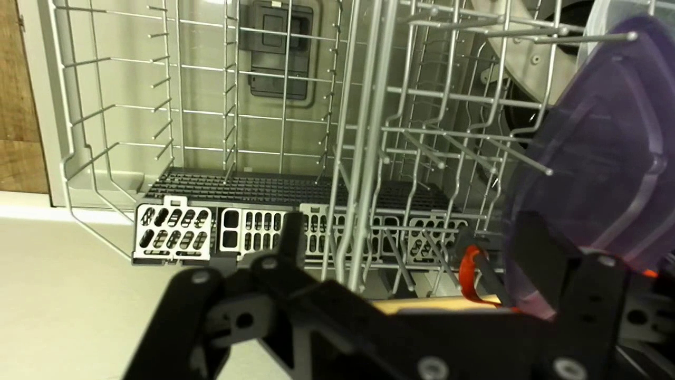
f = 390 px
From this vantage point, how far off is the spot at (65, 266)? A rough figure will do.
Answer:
62 centimetres
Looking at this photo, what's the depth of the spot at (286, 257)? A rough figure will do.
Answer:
12 centimetres
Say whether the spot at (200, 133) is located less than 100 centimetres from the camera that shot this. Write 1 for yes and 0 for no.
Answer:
1
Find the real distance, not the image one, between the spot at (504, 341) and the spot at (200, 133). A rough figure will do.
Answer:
64 centimetres
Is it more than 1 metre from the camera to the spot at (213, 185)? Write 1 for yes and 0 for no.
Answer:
0
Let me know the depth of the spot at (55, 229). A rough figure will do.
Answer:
72 centimetres
